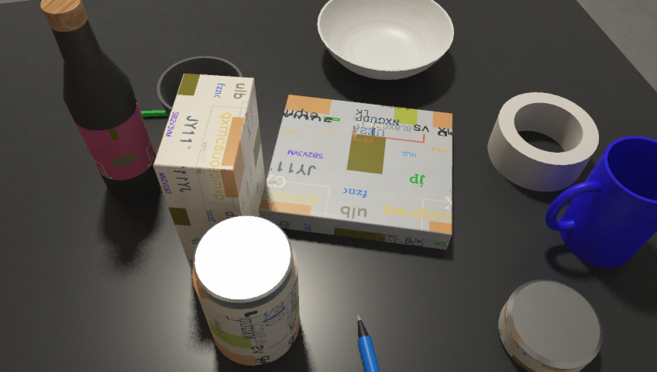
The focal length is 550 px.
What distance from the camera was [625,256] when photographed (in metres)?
0.553

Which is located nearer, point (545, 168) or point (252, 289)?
point (252, 289)

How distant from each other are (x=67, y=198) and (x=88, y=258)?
85 mm

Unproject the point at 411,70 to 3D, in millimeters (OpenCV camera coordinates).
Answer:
(101, -140, 672)

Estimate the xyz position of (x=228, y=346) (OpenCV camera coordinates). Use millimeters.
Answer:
(-85, 136, 467)

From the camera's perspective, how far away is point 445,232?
21.74 inches

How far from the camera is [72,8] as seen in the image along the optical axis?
430mm

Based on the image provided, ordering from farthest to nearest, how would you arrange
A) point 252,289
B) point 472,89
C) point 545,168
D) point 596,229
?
point 472,89 → point 545,168 → point 596,229 → point 252,289

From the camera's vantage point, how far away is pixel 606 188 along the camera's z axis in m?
0.503

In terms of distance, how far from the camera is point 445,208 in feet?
1.869

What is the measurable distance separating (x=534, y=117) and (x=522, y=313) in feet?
0.873

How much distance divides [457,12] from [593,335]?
20.29 inches

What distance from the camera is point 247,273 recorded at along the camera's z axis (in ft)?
1.339

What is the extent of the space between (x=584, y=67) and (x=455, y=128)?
0.226m

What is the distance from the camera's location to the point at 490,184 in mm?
629

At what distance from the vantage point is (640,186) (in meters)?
0.561

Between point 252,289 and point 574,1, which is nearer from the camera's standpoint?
point 252,289

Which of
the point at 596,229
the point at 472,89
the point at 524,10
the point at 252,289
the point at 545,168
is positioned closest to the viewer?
the point at 252,289

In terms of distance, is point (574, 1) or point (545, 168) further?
point (574, 1)

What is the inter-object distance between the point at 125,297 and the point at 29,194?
17.9 cm

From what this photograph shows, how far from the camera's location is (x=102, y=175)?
0.575 metres

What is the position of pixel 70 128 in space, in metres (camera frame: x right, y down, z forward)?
(-0.309, -0.069, 0.664)

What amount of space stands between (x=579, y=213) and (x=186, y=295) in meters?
0.396
